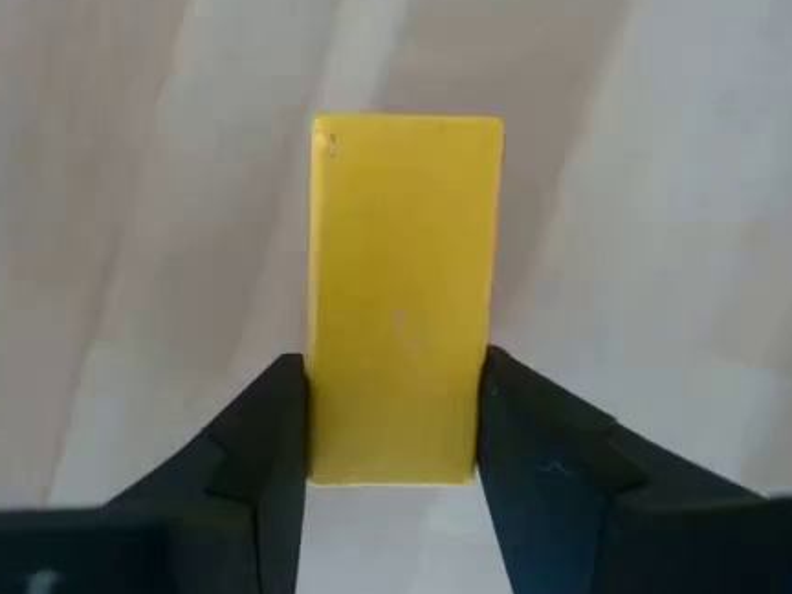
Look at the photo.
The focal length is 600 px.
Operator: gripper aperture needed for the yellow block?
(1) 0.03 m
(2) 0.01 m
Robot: 1
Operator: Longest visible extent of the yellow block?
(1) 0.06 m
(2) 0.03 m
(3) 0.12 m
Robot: 1
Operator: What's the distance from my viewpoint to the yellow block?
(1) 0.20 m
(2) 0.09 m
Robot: 2
